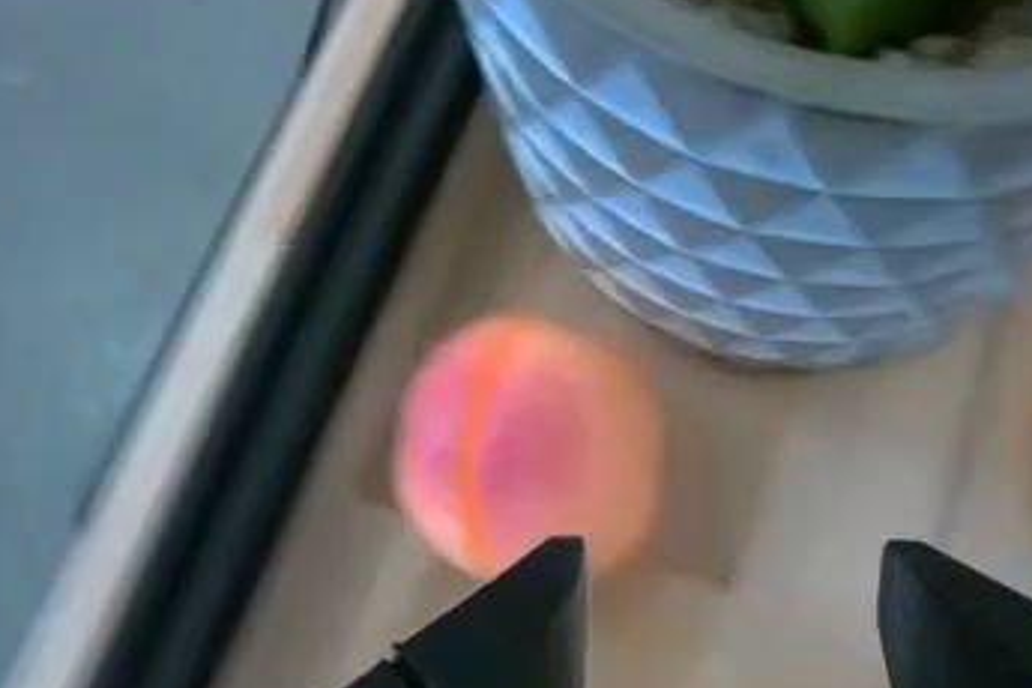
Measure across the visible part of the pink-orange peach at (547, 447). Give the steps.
True span ≈ 5.4 cm
Edges: (393, 447), (662, 447)
Apparent span = 662 − 393 = 269 px
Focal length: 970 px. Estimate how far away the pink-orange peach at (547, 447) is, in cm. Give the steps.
Depth = focal length × true span ÷ apparent span = 970 × 5.4 ÷ 269 = 19.5 cm
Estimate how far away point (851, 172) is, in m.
0.12
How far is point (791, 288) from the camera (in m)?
0.16
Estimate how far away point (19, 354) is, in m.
1.08
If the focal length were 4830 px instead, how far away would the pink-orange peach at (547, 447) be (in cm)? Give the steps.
Depth = focal length × true span ÷ apparent span = 4830 × 5.4 ÷ 269 = 97.0 cm
